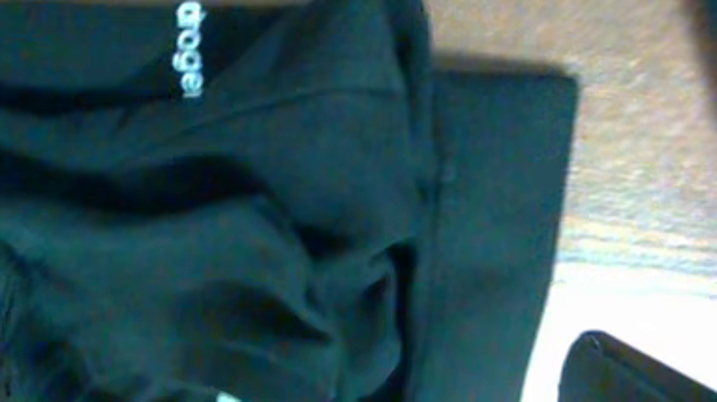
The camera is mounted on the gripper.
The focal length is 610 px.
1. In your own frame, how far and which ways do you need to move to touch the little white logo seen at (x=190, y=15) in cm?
4.2 centimeters left / 0.8 centimeters up / 19.4 centimeters forward.
